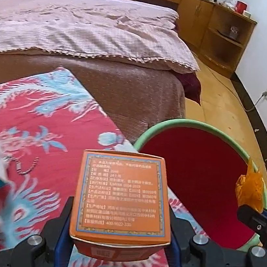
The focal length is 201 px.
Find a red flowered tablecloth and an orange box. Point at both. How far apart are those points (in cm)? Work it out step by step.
Red flowered tablecloth: pixel (44, 143), depth ≈ 23.3 cm
Orange box: pixel (121, 196), depth ≈ 8.8 cm
Gap across the image ≈ 9.7 cm
Depth gap = 23.3 - 8.8 = 14.5 cm
Distance = √(gap across the image² + depth gap²) = √(9.7² + 14.5²) = 17.4 cm
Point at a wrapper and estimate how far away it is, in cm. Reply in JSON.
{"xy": [249, 189], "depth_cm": 16.6}
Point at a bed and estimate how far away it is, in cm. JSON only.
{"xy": [44, 33], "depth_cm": 65.9}
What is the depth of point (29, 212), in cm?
17.3
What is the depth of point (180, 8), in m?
2.116
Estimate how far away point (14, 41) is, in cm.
64.7
